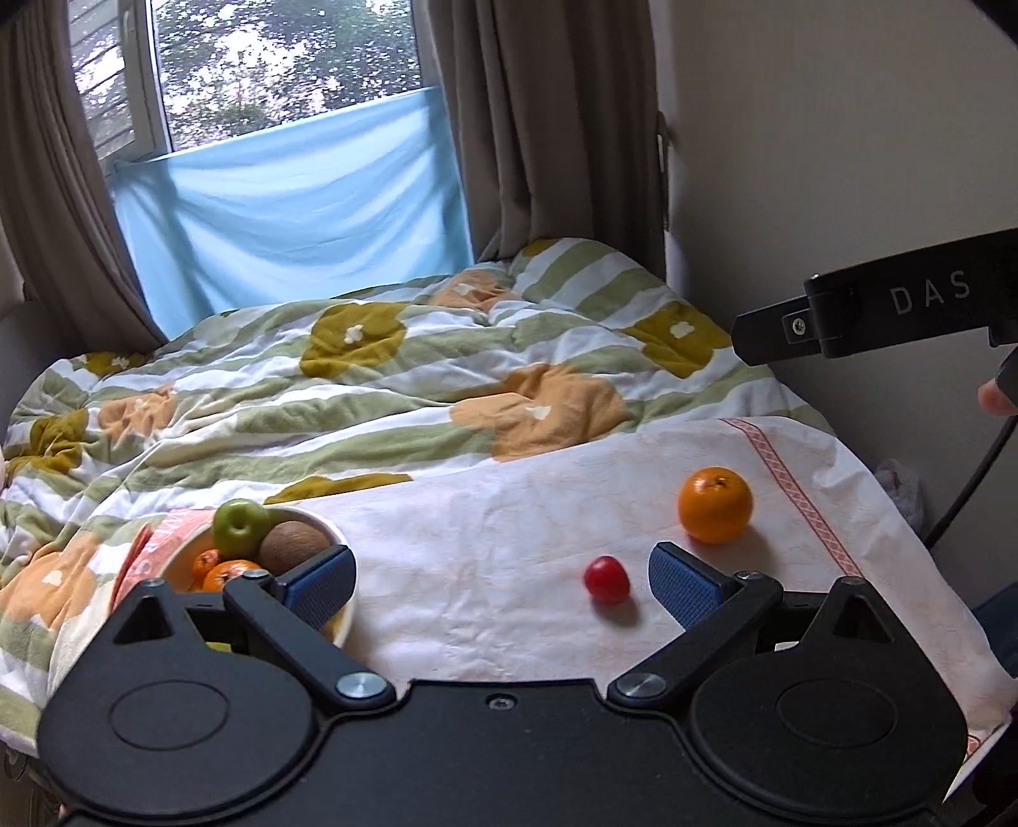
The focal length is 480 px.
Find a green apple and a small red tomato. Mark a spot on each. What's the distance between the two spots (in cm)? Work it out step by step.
Green apple: pixel (242, 523), depth ≈ 32.9 cm
Small red tomato: pixel (606, 578), depth ≈ 30.8 cm
Difference across the image ≈ 27.6 cm
Depth difference = 32.9 - 30.8 = 2.1 cm
Distance = sqrt(difference across the image^2 + depth difference^2) = sqrt(27.6^2 + 2.1^2) = 27.7 cm
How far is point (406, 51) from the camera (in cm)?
106.4
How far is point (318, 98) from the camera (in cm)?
109.4
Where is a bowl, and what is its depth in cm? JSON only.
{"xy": [175, 572], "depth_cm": 32.8}
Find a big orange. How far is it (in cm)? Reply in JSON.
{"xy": [716, 498], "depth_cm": 32.1}
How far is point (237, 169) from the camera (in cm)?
113.8
